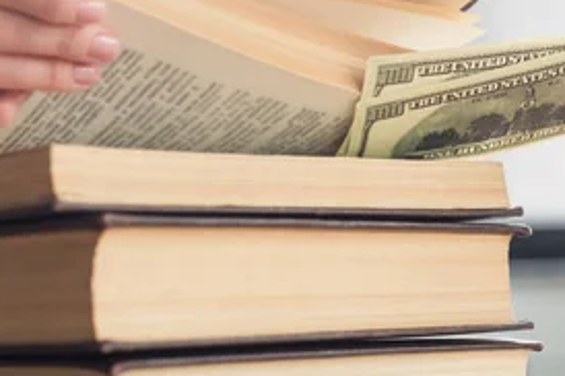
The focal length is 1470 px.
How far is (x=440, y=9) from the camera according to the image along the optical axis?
744 mm

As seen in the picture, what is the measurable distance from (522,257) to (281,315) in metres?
2.87

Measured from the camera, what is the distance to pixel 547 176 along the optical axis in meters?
3.54

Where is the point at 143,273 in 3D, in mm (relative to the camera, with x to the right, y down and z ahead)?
(-59, 36, 638)

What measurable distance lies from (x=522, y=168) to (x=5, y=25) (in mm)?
3033

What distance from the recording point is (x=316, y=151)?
75 cm

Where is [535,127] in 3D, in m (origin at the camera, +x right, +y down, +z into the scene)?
(0.13, -0.03, 0.76)

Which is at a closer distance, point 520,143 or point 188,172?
point 188,172

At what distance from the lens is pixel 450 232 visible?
75 centimetres

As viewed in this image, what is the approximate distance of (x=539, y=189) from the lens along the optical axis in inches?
140

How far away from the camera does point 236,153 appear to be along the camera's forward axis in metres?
0.70

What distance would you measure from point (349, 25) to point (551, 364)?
2.76m

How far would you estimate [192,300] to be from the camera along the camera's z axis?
66cm

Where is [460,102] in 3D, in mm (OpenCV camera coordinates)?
(88, -42, 720)

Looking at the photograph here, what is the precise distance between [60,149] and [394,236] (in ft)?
0.62

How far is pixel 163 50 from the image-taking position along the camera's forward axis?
65 cm

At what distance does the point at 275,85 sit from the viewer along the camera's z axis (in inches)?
26.7

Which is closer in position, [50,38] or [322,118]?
[50,38]

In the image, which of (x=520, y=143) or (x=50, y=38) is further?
(x=520, y=143)

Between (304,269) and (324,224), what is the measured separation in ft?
0.08

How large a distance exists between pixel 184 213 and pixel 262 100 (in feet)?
0.24
